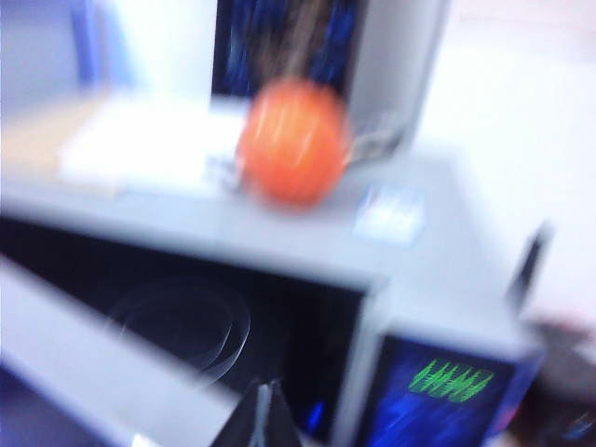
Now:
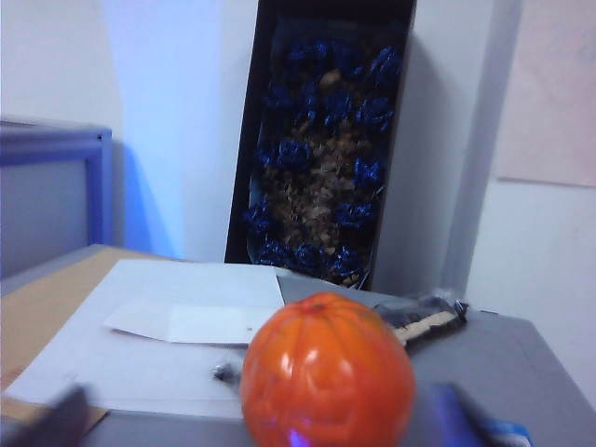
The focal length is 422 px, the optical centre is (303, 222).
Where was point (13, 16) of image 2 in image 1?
out of view
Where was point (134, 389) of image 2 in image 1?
[139, 171]
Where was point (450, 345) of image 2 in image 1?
[380, 162]
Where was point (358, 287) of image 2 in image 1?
hidden
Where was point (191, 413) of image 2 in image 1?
[180, 183]
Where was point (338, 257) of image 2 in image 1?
hidden
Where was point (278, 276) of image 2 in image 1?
hidden
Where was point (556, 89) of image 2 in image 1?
out of view
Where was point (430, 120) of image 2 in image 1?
out of view
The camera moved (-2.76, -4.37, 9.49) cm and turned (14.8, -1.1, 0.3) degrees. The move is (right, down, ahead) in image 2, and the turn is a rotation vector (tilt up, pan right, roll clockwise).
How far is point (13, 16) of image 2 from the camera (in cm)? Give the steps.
In image 1: out of view, so can't triangulate
Depth ≈ 79.5 cm
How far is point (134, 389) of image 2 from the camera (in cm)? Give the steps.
In image 1: (139, 171)
Lens distortion: small
With the camera's turn undone = (139, 171) rotated by (-14.8, 1.1, -0.3) degrees = (148, 281)
Disparity in y = 281 − 389 = -108 px
Pixels from centre = 281 − 222 = 59 px
Depth = (focal length × move down − pixels from centre × move ahead) / disparity = (422 × (-4.37) − 59 × 9.49) / (-108) = (-1844.14 − 559.91) / (-108) = -2404.05 / (-108) = 22.3 cm
